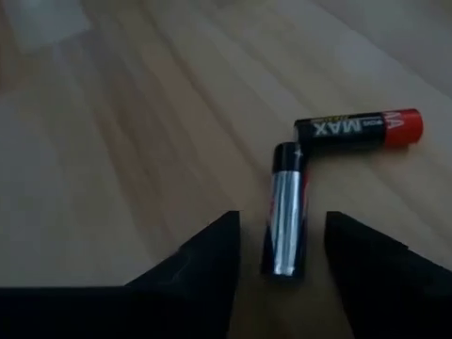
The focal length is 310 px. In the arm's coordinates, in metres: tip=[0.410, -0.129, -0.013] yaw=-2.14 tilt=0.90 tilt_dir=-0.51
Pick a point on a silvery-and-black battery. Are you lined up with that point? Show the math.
Silvery-and-black battery: pixel (288, 218)
Spot straight below the gripper: (284, 222)
Offset right in the picture: about 0.001 m
Offset up in the picture: about -0.002 m
Picture right, in the arm's axes = (cos(yaw), sin(yaw)) = (cos(-2.14), sin(-2.14)) = (-0.539, -0.842)
Picture up, in the arm's axes = (-sin(yaw), cos(yaw)) = (0.842, -0.539)
Move = offset right * picture right + offset up * picture up = 0.001 * (-0.539, -0.842) + (-0.002) * (0.842, -0.539) = (-0.002, 0.000) m
Goal = tip + move = (0.410, -0.129) + (-0.002, 0.000) = (0.408, -0.129) m
Length of the move = sqrt((-0.002)^2 + 0.000^2) = 0.002 m
Lined up (within 0.02 m)? 0.002 < 0.02, so yes
